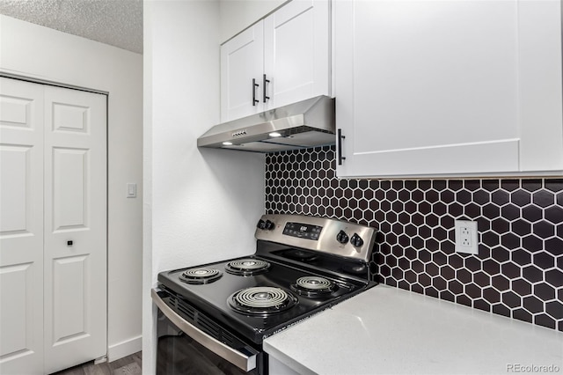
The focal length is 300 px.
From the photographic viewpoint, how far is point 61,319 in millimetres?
2158

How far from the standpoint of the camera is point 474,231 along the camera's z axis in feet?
3.55

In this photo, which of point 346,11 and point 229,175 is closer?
point 346,11

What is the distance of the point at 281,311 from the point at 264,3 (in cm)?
132

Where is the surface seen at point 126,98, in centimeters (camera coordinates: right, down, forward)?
(-124, -71, 242)

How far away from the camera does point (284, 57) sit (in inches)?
51.3

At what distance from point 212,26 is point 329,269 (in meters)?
1.44

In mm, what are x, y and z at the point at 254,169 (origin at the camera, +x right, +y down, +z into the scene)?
(-166, -112, 1882)

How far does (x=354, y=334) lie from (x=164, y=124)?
1.26m

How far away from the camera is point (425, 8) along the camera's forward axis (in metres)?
0.88

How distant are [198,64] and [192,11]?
0.28 metres

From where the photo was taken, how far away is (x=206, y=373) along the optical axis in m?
1.06

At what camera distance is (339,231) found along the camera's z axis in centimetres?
145

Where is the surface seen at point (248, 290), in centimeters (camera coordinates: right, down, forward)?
(-13, 40, 119)

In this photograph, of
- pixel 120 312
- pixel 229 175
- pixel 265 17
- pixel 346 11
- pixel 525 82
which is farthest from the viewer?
pixel 120 312

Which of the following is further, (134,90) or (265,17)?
(134,90)

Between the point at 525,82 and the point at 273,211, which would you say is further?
the point at 273,211

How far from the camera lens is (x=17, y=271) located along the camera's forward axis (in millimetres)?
1994

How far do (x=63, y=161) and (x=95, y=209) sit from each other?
0.40 m

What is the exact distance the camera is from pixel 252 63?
1471 mm

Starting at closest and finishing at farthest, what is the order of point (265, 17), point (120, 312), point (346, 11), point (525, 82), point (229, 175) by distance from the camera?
point (525, 82), point (346, 11), point (265, 17), point (229, 175), point (120, 312)

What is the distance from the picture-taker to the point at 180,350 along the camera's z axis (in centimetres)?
123

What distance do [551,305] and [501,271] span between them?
0.15 meters
